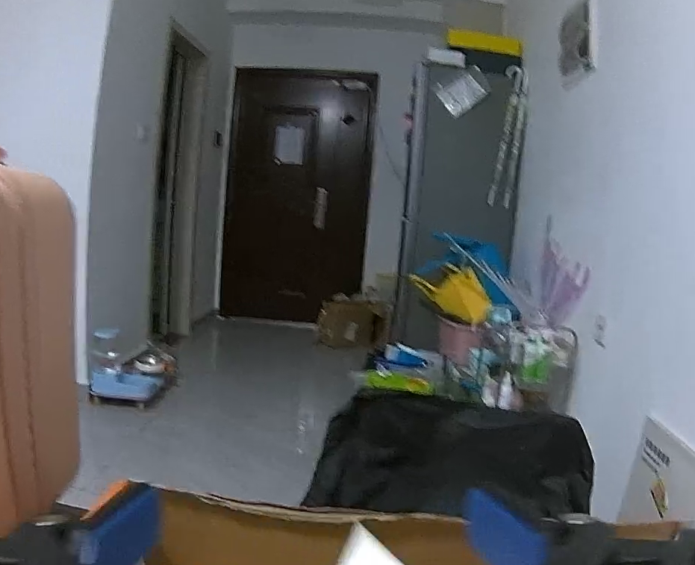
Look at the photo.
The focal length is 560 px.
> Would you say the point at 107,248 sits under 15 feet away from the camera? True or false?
true
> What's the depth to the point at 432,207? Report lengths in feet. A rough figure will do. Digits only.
9
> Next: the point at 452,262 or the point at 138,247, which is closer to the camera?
point at 452,262
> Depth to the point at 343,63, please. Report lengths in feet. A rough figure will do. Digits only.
15
